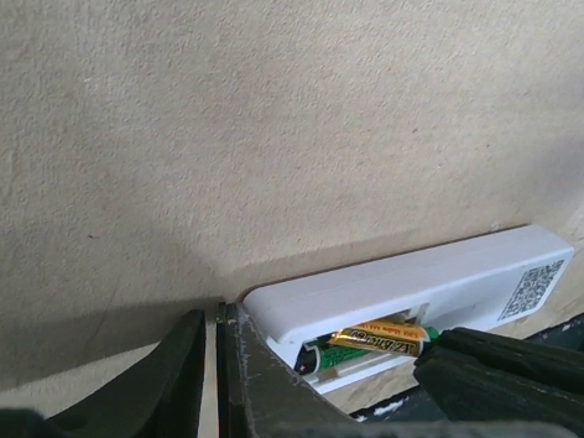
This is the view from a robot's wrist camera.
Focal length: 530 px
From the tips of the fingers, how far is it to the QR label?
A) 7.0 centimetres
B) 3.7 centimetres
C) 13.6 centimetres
C
